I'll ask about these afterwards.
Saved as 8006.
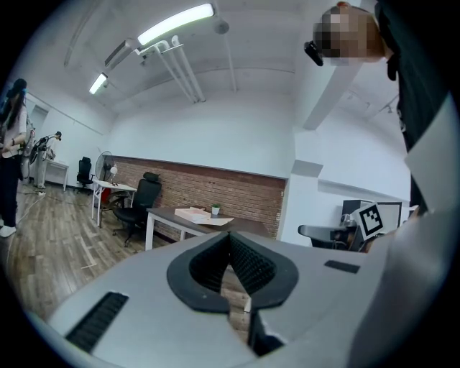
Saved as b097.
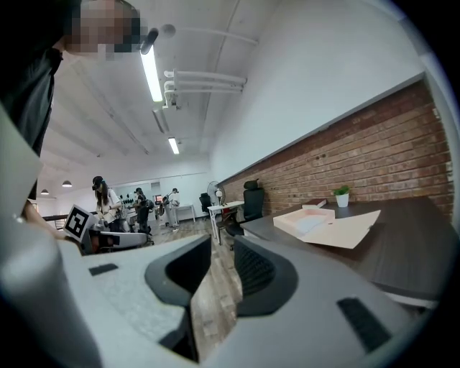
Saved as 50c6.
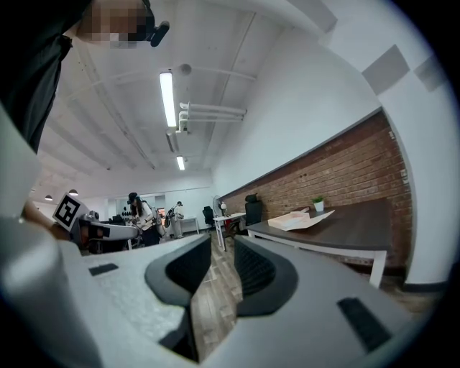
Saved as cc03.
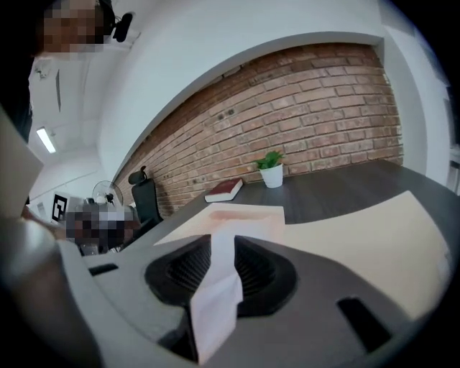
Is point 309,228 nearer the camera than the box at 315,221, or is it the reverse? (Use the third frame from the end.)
It's point 309,228.
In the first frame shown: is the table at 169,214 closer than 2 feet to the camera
no
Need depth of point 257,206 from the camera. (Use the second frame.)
About 5.6 feet.
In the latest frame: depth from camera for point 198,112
Approximately 2.2 feet.
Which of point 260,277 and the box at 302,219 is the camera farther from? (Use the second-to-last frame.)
I think the box at 302,219.
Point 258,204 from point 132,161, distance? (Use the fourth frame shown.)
Roughly 5.9 feet.
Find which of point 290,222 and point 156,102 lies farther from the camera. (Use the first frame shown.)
Point 156,102, it's more distant.
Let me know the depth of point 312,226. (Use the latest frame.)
0.7 feet or so.
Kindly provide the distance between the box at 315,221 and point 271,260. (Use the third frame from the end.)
About 2.4 feet, straight-line.
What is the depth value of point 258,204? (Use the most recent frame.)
The depth is 1.3 feet.
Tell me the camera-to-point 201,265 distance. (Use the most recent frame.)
The depth is 0.3 feet.
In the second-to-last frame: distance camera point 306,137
It's 3.3 feet away.
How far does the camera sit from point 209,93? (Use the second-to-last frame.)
The camera is 6.3 feet from point 209,93.
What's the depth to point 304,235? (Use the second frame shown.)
Estimated at 1.4 feet.
